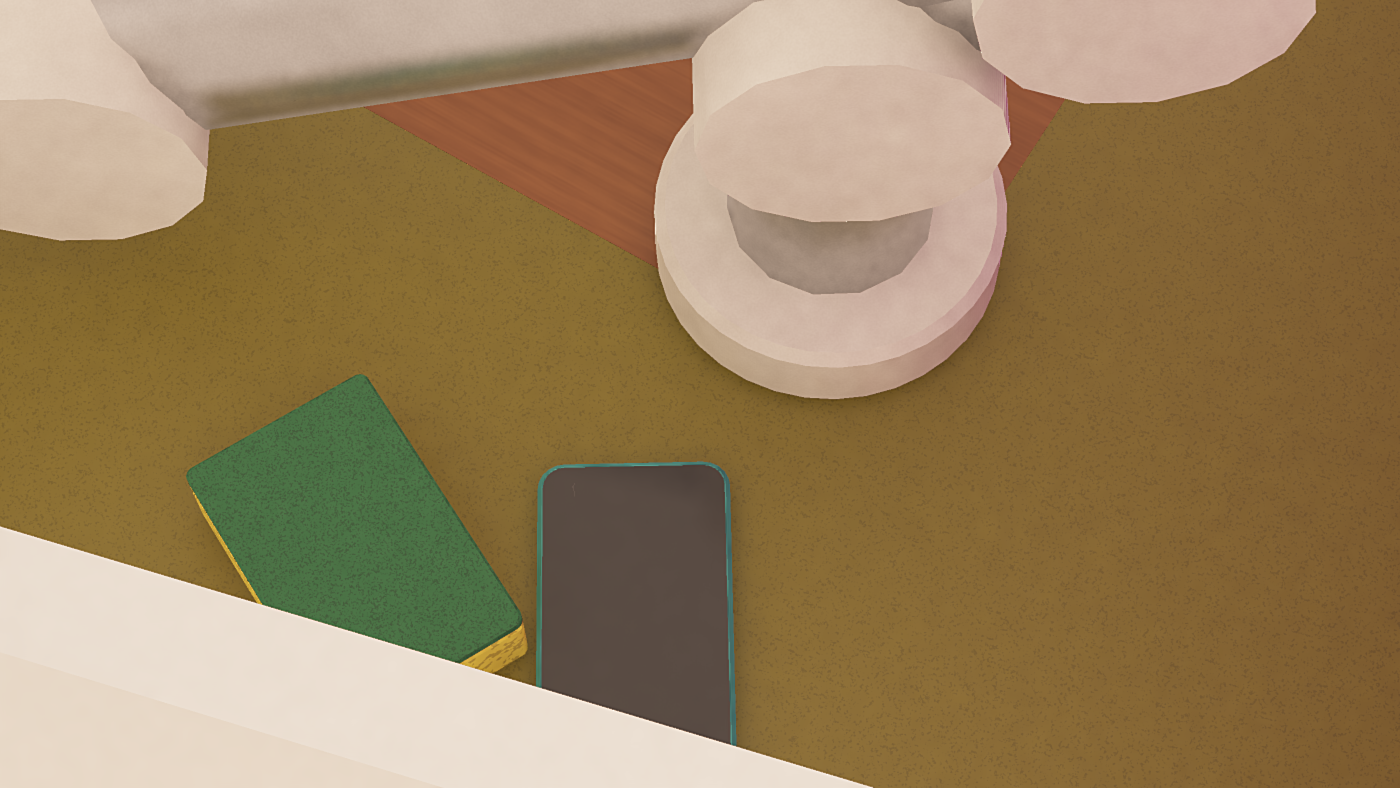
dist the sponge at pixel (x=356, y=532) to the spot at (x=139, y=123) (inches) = 6.3
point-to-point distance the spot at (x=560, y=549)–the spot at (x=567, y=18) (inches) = 8.3
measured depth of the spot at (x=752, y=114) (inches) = 32.5
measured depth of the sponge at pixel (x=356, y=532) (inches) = 36.9
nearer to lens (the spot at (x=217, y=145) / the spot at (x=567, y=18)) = spot at (x=567, y=18)
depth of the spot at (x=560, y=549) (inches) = 37.9
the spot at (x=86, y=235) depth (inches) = 38.0
